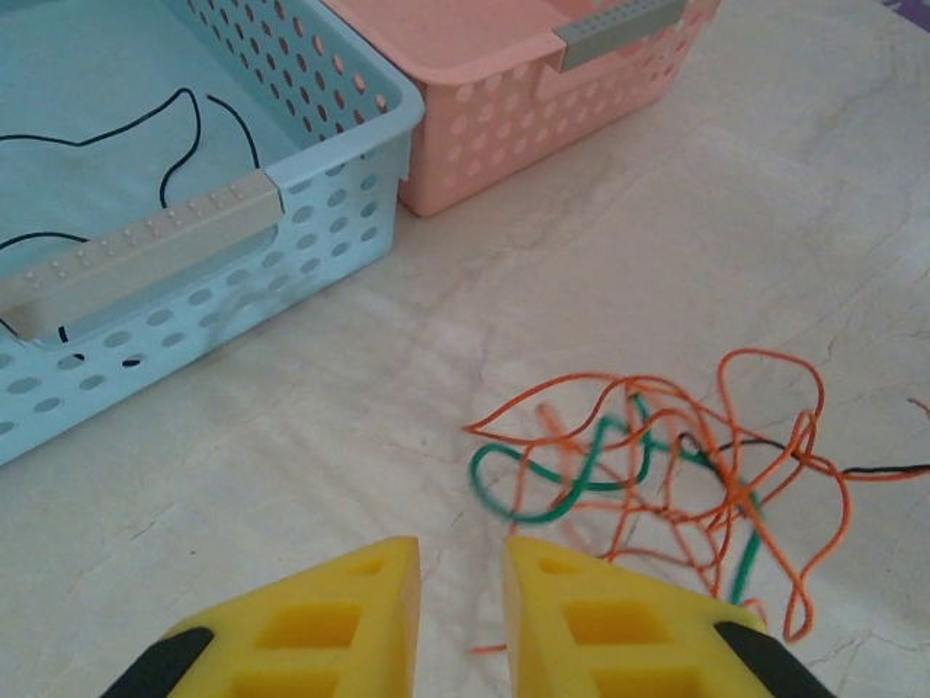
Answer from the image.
The lateral offset of the pink basket at <518, 79> from the gripper fingertips is 25 millimetres to the right.
The approach-axis offset between the TCP and the pink basket at <518, 79> is 190 millimetres.
The horizontal and vertical correction to target the light blue basket at <330, 115> is 56 millimetres to the left and 56 millimetres up.
